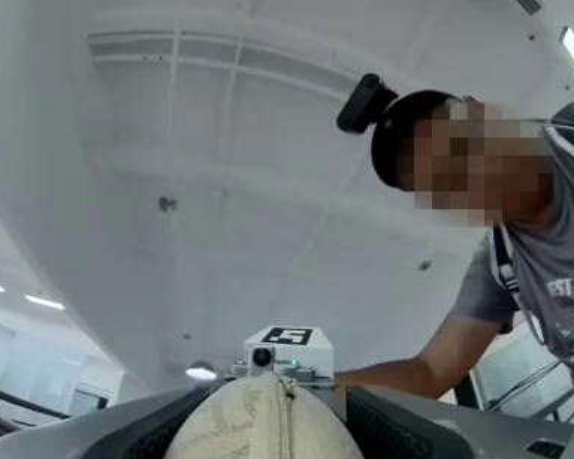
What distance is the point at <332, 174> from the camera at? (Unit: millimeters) Roughly 2946 mm.
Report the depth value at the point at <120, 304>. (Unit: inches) The depth is 122.7 in.
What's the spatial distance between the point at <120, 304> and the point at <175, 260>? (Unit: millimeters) Somewhere around 1233 mm.
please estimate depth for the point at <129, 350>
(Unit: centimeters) It's about 344.0 cm away.
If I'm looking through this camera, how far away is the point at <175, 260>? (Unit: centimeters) About 351.4 cm.
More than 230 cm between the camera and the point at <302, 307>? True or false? true
